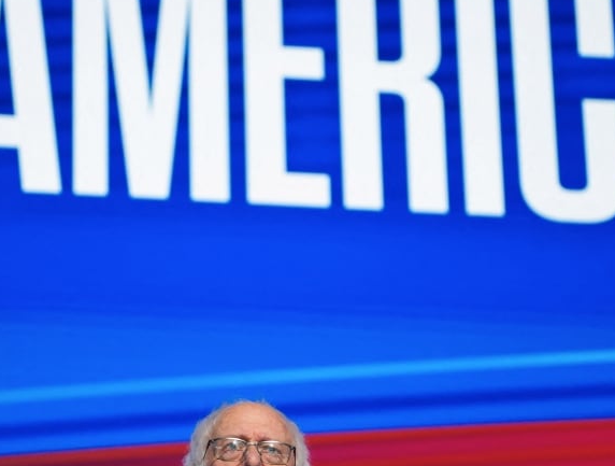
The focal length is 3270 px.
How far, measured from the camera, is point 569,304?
6541 mm

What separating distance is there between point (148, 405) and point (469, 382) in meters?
0.64

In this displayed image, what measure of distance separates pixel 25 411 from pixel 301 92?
935mm

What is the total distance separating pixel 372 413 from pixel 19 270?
73cm

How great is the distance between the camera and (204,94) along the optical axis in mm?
6569

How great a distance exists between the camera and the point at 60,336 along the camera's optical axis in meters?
6.26

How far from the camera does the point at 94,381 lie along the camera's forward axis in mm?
6228

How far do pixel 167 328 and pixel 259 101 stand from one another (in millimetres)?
562

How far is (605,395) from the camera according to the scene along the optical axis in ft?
21.1

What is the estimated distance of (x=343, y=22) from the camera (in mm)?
6750

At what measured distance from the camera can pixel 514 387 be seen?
639cm

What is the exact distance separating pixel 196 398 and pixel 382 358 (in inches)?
15.2

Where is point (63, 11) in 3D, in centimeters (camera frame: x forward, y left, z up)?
(658, 49, 45)

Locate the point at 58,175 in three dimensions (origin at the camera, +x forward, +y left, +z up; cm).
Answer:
(638, 49, 11)

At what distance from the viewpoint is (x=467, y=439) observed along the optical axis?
20.8 ft

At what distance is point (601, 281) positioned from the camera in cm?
659

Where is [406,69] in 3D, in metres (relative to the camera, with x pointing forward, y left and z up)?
(6.73, -0.20, 0.34)

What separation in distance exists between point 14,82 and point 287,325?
73cm
